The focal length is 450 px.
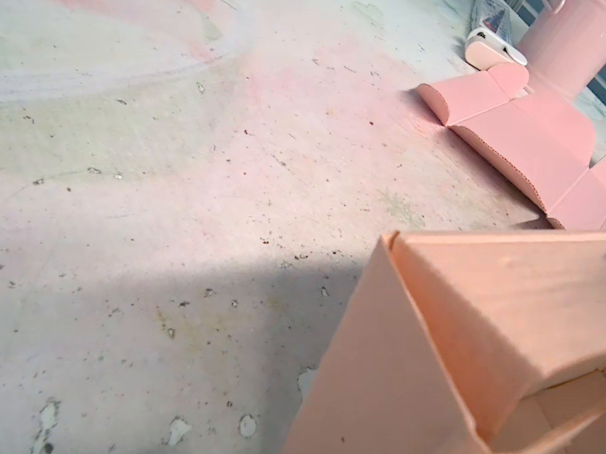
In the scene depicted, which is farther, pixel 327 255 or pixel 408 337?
pixel 327 255

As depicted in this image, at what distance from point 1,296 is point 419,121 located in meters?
0.29

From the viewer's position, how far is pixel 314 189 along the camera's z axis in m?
0.25

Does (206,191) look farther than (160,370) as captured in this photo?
Yes

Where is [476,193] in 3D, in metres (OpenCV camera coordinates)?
(0.128, -0.021, 0.321)

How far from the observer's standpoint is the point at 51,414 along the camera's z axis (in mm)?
140

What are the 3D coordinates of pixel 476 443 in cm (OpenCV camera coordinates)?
(2.6, 3.0, 6.1)

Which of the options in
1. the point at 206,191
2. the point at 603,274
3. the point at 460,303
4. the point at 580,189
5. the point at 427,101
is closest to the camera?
the point at 460,303

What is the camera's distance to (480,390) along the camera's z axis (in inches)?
2.59

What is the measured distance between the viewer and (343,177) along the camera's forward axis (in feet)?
0.89

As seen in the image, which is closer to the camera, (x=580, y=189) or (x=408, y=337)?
(x=408, y=337)

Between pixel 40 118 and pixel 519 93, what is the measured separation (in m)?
0.44

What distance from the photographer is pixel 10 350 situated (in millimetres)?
148

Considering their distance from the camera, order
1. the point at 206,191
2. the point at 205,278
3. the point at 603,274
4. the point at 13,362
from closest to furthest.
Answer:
the point at 603,274
the point at 13,362
the point at 205,278
the point at 206,191

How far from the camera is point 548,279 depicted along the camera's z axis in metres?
0.09

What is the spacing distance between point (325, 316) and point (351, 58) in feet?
0.79

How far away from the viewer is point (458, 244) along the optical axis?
92 mm

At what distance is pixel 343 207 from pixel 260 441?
0.13 metres

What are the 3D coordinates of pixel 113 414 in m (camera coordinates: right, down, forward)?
(-0.059, 0.057, 0.145)

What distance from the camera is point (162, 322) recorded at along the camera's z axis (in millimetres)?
172

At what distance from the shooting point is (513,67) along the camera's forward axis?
468mm

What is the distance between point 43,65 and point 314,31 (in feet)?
0.68
